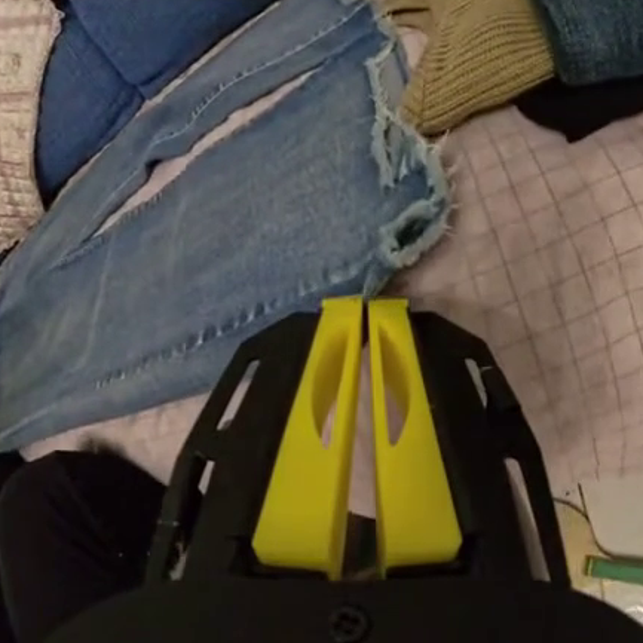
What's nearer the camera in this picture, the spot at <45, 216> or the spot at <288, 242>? spot at <288, 242>
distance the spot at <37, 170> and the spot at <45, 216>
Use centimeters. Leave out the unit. 14
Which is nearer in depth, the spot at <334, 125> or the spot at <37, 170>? spot at <334, 125>
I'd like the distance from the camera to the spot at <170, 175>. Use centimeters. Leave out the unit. 66
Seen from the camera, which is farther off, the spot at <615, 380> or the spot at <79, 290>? spot at <79, 290>
